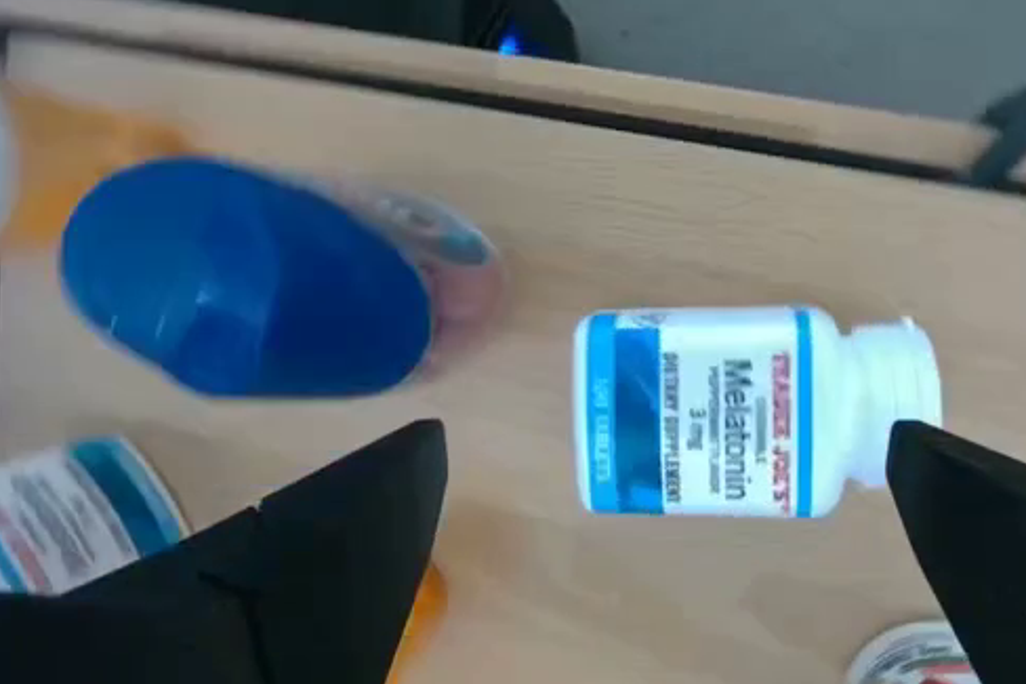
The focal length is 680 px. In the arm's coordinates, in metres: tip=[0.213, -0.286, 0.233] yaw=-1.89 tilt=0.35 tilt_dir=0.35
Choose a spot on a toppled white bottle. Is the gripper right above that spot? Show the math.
Toppled white bottle: at (739, 409)
Spot straight below the gripper: (704, 390)
Error right in the picture ~ 0.008 m
Error up in the picture ~ -0.004 m
Picture right, in the arm's axes = (cos(yaw), sin(yaw)) = (cos(-1.89), sin(-1.89)) = (-0.314, -0.949)
Picture up, in the arm's axes = (-sin(yaw), cos(yaw)) = (0.949, -0.314)
Move = error right * picture right + error up * picture up = 0.008 * (-0.314, -0.949) + (-0.004) * (0.949, -0.314) = (-0.006, -0.006) m
New position = tip + move = (0.213, -0.286) + (-0.006, -0.006) = (0.207, -0.292) m
Length of the move = sqrt((-0.006)**2 + (-0.006)**2) = 0.008 m
Lined up (within 0.02 m)? 0.008 < 0.02, so yes
